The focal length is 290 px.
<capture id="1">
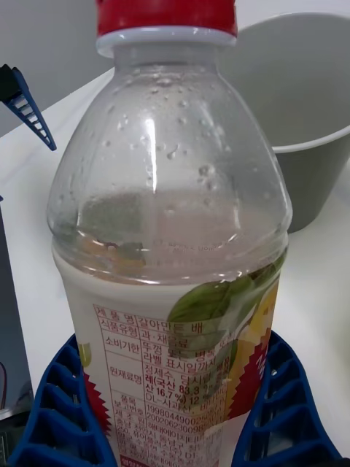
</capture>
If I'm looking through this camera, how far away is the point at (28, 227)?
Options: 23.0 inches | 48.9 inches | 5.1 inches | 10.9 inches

23.0 inches

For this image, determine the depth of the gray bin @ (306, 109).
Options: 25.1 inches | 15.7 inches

15.7 inches

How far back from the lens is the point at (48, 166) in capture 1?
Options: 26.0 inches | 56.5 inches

26.0 inches

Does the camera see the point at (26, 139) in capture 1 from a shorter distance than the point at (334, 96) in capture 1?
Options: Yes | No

No

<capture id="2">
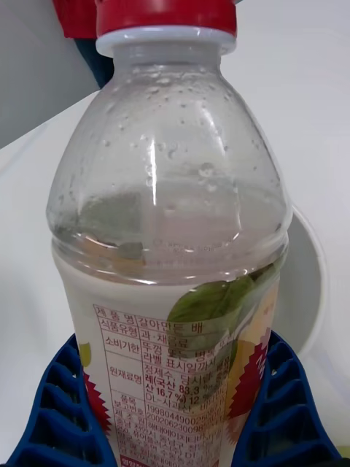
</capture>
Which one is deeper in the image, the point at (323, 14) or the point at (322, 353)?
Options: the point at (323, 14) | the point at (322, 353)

the point at (323, 14)

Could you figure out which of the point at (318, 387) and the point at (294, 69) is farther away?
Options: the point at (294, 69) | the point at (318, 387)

the point at (294, 69)

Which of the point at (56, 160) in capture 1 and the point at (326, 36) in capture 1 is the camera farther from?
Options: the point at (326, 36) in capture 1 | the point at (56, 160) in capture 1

the point at (56, 160) in capture 1

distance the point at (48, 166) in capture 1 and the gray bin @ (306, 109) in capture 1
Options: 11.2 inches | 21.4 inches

21.4 inches

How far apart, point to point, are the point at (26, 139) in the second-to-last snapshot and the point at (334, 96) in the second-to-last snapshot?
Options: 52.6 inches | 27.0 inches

27.0 inches

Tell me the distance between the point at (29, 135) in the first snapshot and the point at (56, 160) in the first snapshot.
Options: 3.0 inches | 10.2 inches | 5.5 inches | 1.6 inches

5.5 inches

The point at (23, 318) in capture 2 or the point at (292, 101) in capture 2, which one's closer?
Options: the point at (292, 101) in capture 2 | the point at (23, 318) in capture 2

the point at (23, 318) in capture 2

